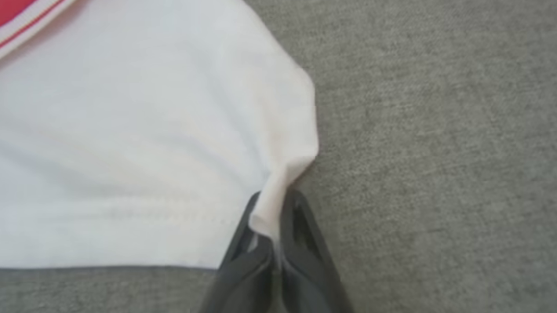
Checking: how far is the surface at (201,108) from my camera right now, in inches? Leave out the unit.
4.5

Does the camera see the surface at (63,86) at a greater distance than the surface at (475,213)?
Yes

what is distance between the surface at (17,131) and the surface at (475,213)
Give it in inches. Leave out the unit.
5.1

What distance is the surface at (260,154) from the camera at, in inches? Leave out the unit.
4.0

What is the direct line distance between the surface at (63,86) and the surface at (510,156), in inches? Leave out the unit.
5.2

Is the surface at (510,156) nearer to the camera than the surface at (416,25), or the other way round?
surface at (510,156)

Tell me the distance from the viewpoint to the surface at (17,131). Give it in inches. Leave out the unit.
4.6

What's the spatial distance between the surface at (201,108) and the surface at (416,25), in inches? Leave out the unit.
2.7

